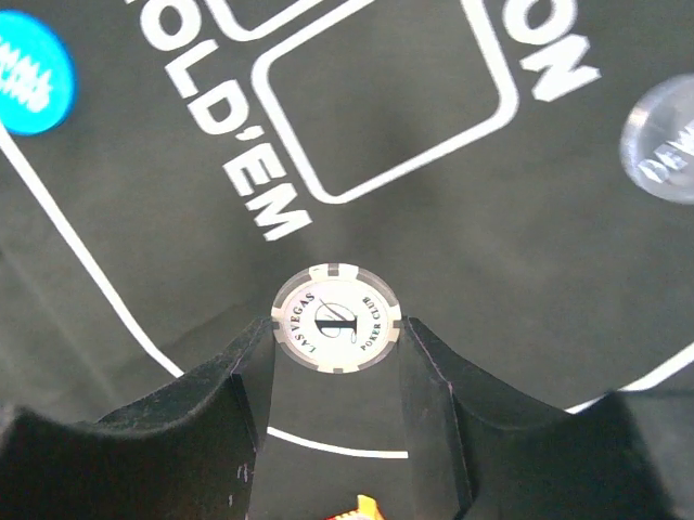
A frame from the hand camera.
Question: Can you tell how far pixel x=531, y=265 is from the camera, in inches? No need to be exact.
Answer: 9 inches

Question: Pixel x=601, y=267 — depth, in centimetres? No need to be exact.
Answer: 21 centimetres

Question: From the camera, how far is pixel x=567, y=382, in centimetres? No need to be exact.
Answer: 24 centimetres

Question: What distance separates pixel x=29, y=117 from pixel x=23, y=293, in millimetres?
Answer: 98 millimetres

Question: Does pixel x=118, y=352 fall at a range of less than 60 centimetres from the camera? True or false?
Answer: true

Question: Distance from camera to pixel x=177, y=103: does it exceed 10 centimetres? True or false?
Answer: true

